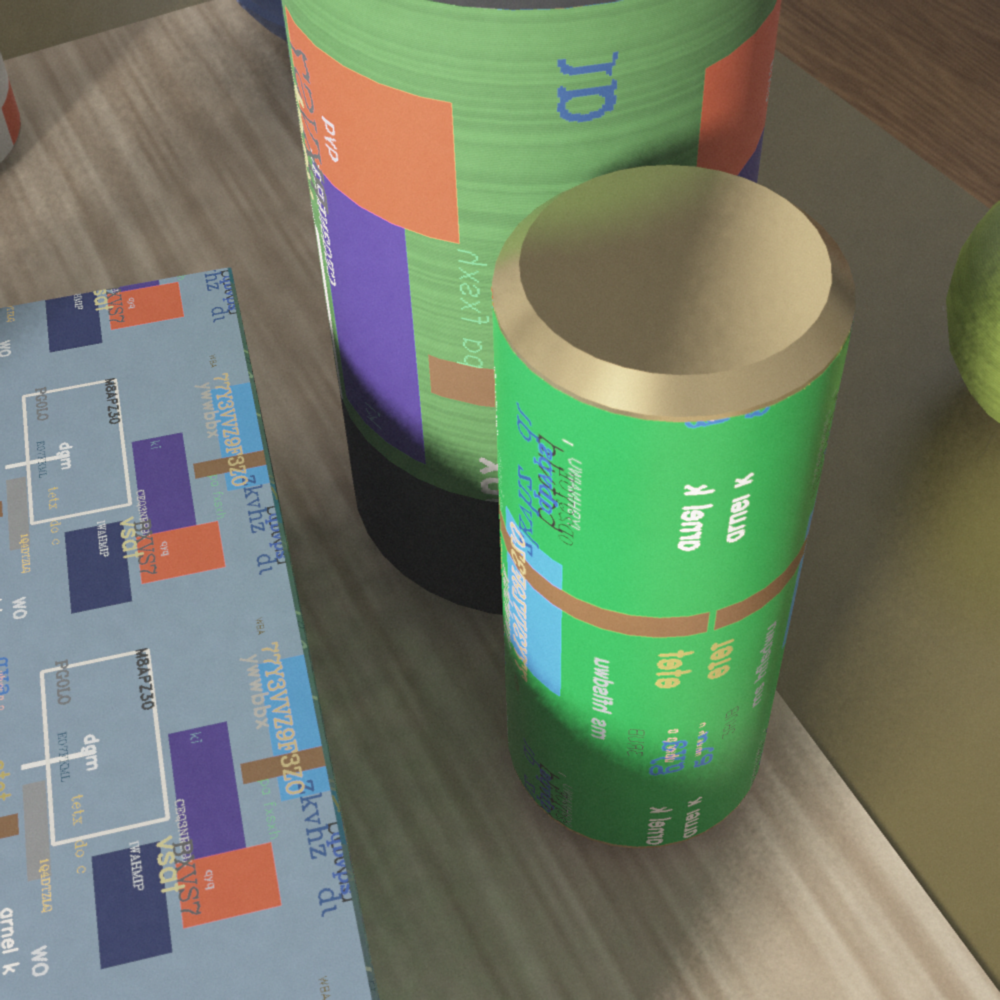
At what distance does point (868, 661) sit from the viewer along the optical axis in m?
0.34

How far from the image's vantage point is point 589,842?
0.31 metres

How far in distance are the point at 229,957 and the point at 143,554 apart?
0.08 metres

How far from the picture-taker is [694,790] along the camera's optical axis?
29.3 centimetres

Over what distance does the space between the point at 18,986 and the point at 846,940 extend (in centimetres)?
15.7

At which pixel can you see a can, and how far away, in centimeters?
[657, 486], 22.2 centimeters

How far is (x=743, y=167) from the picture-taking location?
0.28 metres

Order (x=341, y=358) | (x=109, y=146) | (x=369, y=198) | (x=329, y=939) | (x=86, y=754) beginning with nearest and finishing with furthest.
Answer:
(x=329, y=939) < (x=86, y=754) < (x=369, y=198) < (x=341, y=358) < (x=109, y=146)

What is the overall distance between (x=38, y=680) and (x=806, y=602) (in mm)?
174

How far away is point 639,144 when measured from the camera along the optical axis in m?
0.25

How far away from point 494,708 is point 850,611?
0.275ft

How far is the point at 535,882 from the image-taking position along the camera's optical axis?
1.010 feet

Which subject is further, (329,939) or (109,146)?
(109,146)

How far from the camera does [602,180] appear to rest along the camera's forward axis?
0.776 feet

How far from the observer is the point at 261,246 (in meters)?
0.43

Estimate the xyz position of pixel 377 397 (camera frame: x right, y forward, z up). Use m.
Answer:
(-0.025, 0.313, 0.021)

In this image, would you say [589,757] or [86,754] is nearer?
[86,754]

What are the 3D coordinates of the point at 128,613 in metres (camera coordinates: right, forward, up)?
(-0.063, 0.262, -0.019)
